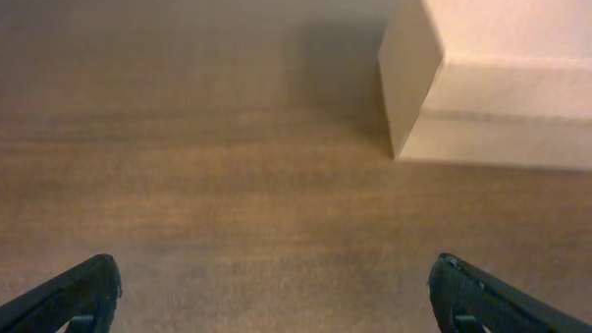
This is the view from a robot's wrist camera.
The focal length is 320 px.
The sideways correction needed to align the end effector with the box at (486, 53) is 116 millimeters right.
From the hand camera's perspective, the box at (486, 53) is offset from the gripper centerline by 47 millimeters up.
The fingertips would draw even with the box at (486, 53) after a forward move of 112 millimeters.
